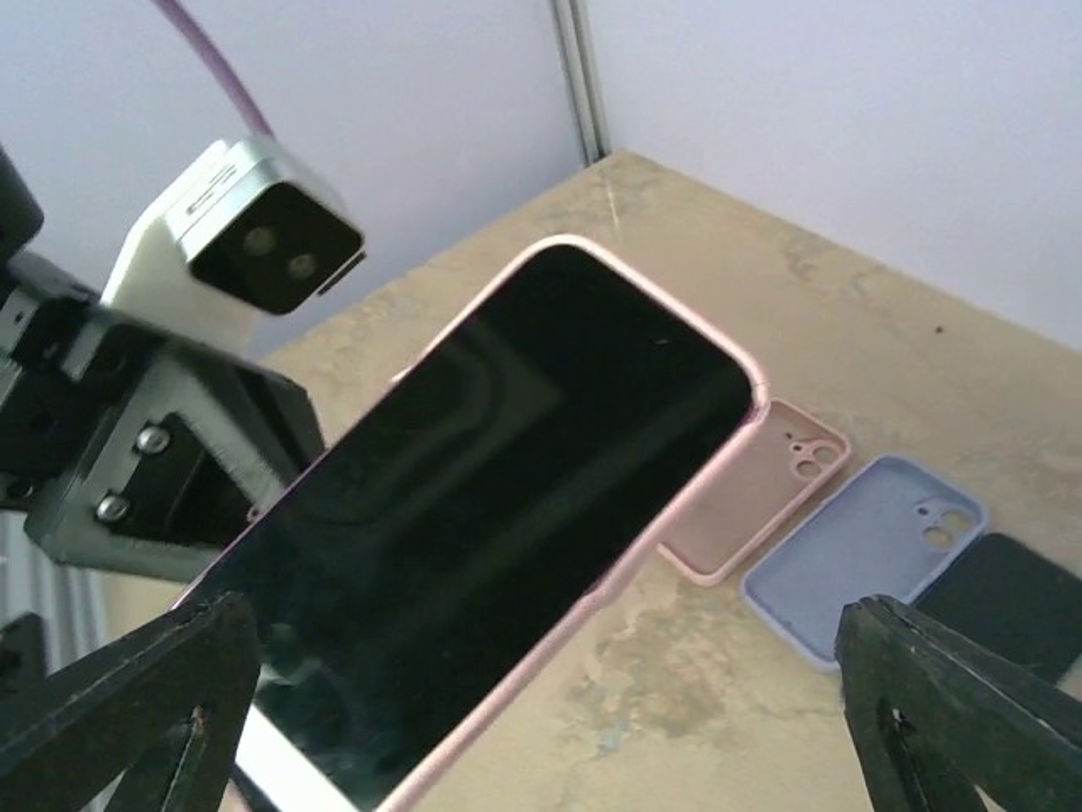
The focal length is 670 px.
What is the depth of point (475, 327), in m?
0.17
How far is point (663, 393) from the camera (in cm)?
15.2
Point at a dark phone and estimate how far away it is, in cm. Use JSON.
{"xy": [1001, 596], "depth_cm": 37.1}
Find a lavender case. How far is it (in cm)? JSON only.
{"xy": [885, 537], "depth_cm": 41.6}
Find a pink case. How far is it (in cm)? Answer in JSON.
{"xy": [795, 455], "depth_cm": 47.4}
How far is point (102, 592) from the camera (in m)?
0.55
